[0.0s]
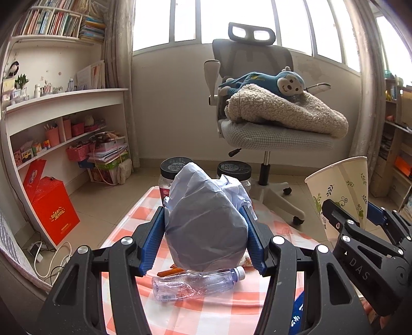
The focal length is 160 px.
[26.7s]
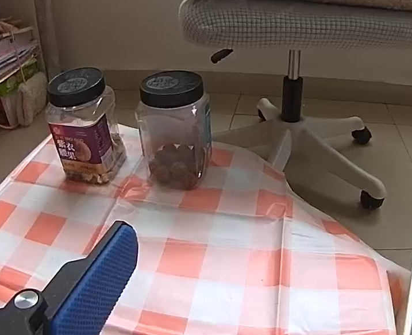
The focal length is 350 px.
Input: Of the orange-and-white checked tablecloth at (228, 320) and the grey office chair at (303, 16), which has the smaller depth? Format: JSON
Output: {"result": "orange-and-white checked tablecloth"}
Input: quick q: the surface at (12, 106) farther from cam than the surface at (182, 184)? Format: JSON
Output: {"result": true}
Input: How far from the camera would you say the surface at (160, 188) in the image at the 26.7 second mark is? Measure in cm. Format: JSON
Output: {"result_cm": 55}
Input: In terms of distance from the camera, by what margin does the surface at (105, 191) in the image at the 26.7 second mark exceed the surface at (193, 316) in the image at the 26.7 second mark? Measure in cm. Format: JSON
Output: {"result_cm": 18}
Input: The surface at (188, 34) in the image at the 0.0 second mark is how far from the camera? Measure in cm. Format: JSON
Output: {"result_cm": 94}
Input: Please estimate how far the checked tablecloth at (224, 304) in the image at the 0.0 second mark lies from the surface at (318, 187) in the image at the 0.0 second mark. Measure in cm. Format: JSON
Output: {"result_cm": 27}
